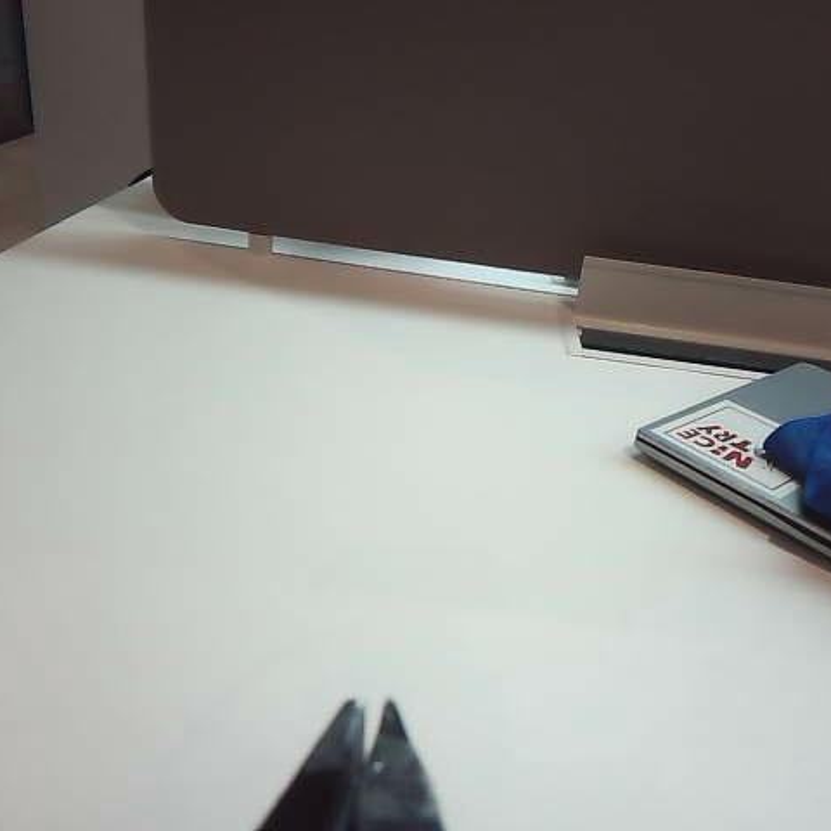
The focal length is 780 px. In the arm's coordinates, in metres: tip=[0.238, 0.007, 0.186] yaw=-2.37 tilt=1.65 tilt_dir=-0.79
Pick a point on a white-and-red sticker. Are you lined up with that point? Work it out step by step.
White-and-red sticker: at (727, 444)
Going straight down, the gripper lands: below the picture
Error right in the picture ~ 0.197 m
Error up in the picture ~ 0.380 m
Picture right, in the arm's axes = (cos(yaw), sin(yaw)) = (cos(-2.37), sin(-2.37)) = (-0.717, -0.697)
Picture up, in the arm's axes = (-sin(yaw), cos(yaw)) = (0.697, -0.717)
Move = error right * picture right + error up * picture up = 0.197 * (-0.717, -0.697) + 0.380 * (0.697, -0.717) = (0.124, -0.410) m
Goal = tip + move = (0.238, 0.007) + (0.124, -0.410) = (0.362, -0.403) m
Length of the move = sqrt(0.124**2 + (-0.410)**2) = 0.428 m
Lined up (within 0.02 m)? 0.428 >= 0.02, so no
